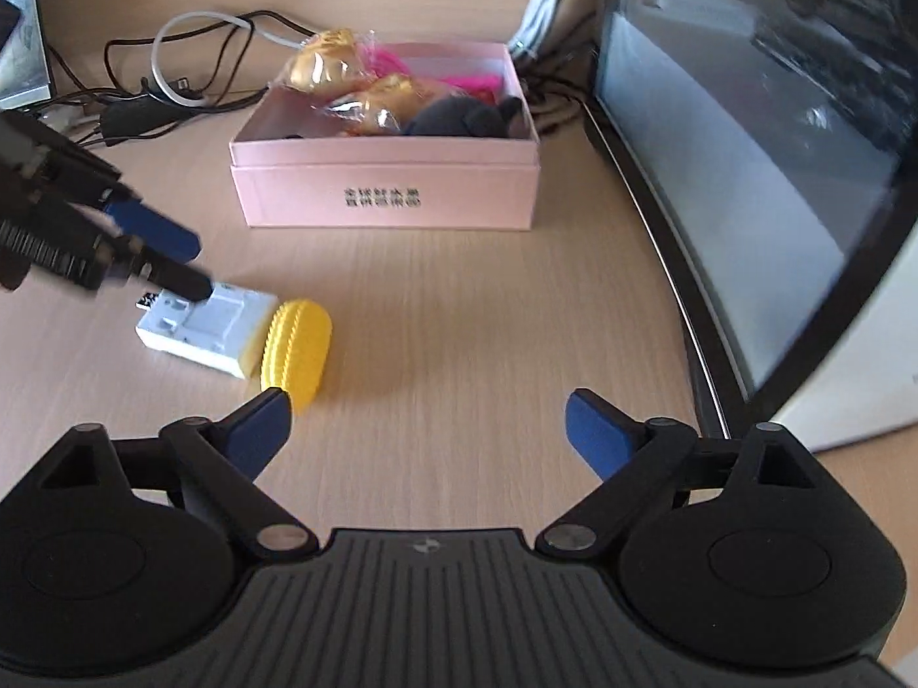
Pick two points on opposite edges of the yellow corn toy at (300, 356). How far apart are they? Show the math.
Physical size ~ 3.2 cm
Endpoints: (264, 347), (327, 363)
Size in the image = sqrt((327 - 264)**2 + (363 - 347)**2) = 65 px
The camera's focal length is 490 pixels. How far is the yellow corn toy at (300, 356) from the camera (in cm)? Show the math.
Distance = focal length * physical size / size in the image = 490 * 3.2 / 65 = 24.1 cm
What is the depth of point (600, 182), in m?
0.378
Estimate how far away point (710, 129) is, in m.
0.232
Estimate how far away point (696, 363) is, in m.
0.240
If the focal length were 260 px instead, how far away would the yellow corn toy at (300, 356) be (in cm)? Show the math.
Distance = focal length * physical size / size in the image = 260 * 3.2 / 65 = 12.8 cm
